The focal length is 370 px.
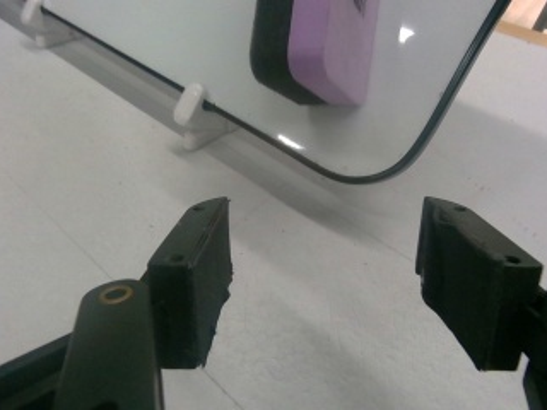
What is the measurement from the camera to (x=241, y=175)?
0.652 feet

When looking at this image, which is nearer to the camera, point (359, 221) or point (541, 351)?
point (541, 351)

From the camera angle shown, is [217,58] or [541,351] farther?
[217,58]

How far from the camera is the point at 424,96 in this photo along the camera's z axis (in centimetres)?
14.3

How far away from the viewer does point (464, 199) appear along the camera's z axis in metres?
0.192

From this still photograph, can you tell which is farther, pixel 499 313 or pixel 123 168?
pixel 123 168

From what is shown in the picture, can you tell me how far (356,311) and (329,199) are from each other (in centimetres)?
6.2

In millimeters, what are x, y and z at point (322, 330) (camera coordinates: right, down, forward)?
(19, 48, 142)

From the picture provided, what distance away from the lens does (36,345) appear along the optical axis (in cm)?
13.7

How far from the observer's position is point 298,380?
0.130 metres

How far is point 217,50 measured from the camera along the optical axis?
0.192 meters

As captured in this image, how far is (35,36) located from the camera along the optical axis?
296mm

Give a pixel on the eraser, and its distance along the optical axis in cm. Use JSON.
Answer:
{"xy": [318, 46], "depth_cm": 11.6}

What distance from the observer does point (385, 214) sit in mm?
182

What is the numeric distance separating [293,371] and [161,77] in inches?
6.65

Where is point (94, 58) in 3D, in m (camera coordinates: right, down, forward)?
(-0.129, -0.106, 0.275)

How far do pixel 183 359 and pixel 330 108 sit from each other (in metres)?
0.121

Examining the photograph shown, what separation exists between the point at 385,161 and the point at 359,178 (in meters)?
0.013
